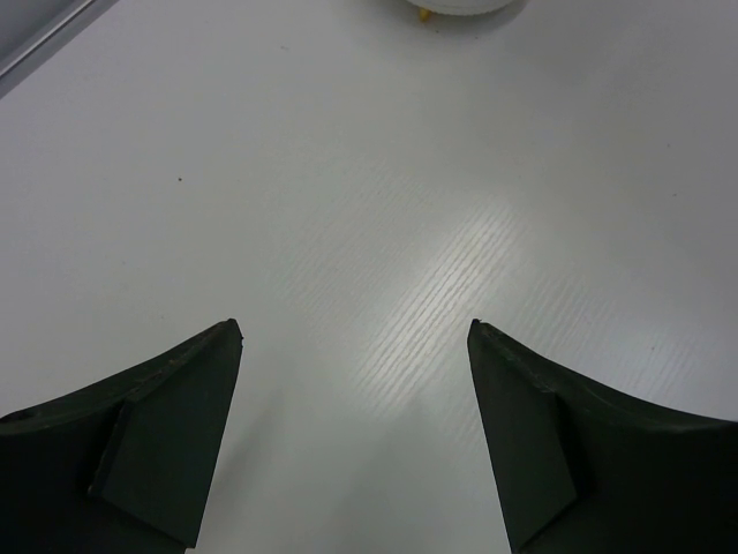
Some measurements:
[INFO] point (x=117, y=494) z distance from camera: 3.1 inches
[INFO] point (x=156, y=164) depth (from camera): 13.1 inches
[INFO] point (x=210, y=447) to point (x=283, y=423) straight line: 6.4 inches
